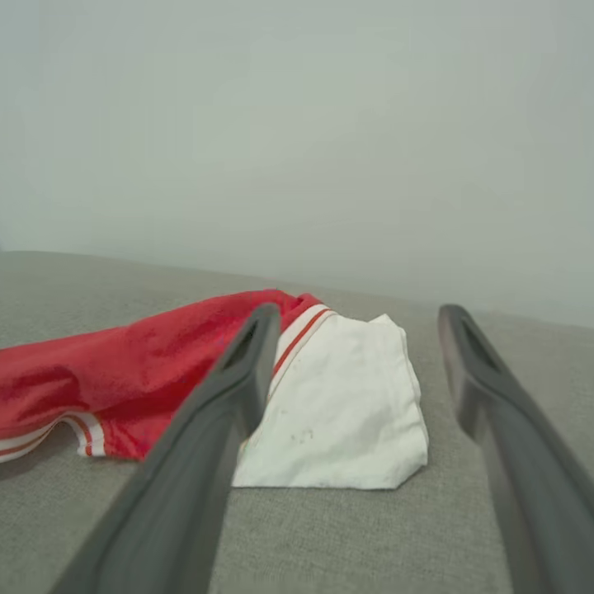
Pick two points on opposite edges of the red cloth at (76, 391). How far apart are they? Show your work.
Physical span ~ 7.8 cm
Edge pixels: (64, 338), (92, 454)
Apparent span = sqrt((92 - 64)**2 + (454 - 338)**2) = 119 px
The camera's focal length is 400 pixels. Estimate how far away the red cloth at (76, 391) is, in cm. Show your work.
Distance from the camera = focal length * physical span / apparent span = 400 * 7.8 / 119 = 26.2 cm
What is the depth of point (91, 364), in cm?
24.9
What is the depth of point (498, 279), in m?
0.599
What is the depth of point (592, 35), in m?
0.452
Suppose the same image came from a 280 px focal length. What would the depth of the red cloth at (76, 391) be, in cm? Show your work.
Distance from the camera = focal length * physical span / apparent span = 280 * 7.8 / 119 = 18.4 cm
